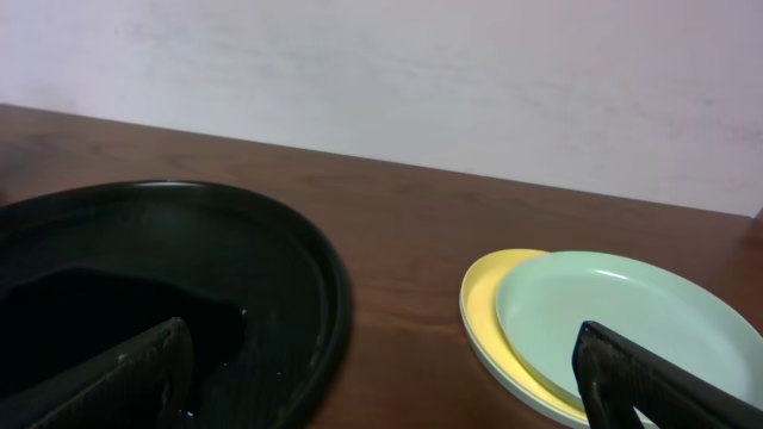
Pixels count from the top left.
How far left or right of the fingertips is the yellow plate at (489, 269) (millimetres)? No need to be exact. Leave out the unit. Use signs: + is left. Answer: -104
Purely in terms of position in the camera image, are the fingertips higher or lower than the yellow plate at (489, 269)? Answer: lower
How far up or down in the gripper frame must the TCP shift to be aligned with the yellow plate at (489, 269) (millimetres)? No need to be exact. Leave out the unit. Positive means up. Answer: -131
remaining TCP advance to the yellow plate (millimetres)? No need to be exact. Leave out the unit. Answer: 241
